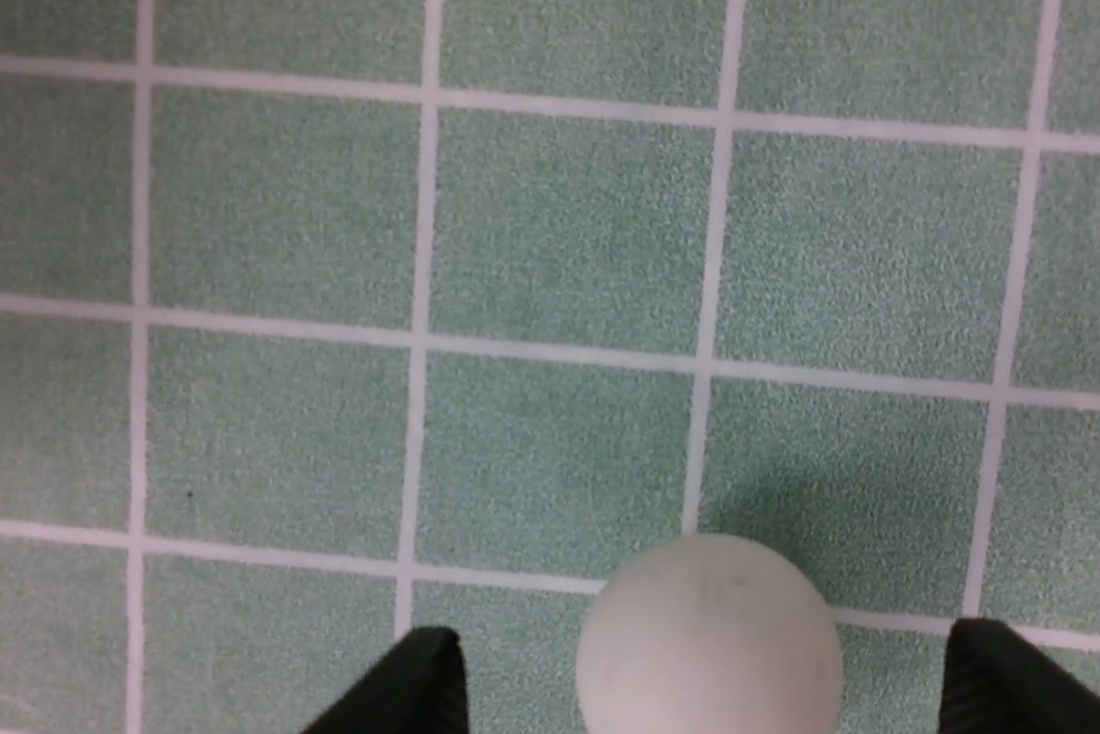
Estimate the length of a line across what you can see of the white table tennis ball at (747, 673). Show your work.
True size ≈ 3.8 cm
Edge pixels: (576, 673), (842, 673)
Size in pixels = 842 - 576 = 266 px
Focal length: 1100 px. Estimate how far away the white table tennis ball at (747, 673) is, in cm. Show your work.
Depth = focal length · true size / size in pixels = 1100 · 3.8 / 266 = 15.7 cm
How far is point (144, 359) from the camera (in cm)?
19.3
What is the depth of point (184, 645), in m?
0.199
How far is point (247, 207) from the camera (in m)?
0.188
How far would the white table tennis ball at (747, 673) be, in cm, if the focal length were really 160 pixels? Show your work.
Depth = focal length · true size / size in pixels = 160 · 3.8 / 266 = 2.3 cm
